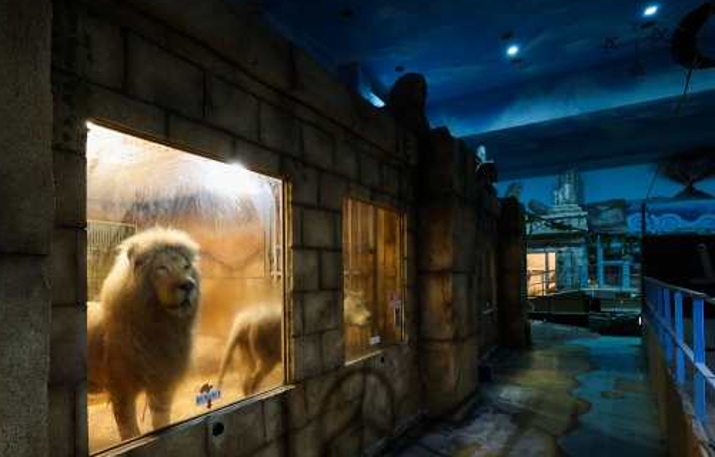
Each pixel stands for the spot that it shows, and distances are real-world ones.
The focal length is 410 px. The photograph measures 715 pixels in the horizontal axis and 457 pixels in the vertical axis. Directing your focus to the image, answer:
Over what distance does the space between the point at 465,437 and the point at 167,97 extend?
502 cm

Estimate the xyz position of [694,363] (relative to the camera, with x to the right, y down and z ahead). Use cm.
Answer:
(258, 103, 317)

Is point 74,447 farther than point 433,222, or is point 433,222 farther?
point 433,222

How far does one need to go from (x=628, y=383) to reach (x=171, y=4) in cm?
897

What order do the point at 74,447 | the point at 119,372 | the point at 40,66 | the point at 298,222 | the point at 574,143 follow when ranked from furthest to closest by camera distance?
the point at 574,143, the point at 298,222, the point at 119,372, the point at 74,447, the point at 40,66

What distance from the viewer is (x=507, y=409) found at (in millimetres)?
6172

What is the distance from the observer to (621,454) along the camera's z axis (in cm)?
474

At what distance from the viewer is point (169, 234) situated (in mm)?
2704

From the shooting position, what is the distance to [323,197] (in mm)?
3945

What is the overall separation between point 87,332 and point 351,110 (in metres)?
3.06

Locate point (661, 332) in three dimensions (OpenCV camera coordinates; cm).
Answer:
(426, 145, 580)

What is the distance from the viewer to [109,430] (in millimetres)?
2246

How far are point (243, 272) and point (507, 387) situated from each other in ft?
19.4

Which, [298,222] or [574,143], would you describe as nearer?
[298,222]

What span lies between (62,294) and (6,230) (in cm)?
53

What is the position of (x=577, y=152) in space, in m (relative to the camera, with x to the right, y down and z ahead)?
(12.48, -4.35, 23.34)

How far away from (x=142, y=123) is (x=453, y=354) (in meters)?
4.77

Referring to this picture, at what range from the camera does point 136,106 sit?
2.29 m

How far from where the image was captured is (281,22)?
10976 millimetres

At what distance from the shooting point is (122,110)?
87.2 inches

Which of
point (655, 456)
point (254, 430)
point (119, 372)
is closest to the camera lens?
point (119, 372)

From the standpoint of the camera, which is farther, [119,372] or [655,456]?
[655,456]

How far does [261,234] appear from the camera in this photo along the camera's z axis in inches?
136
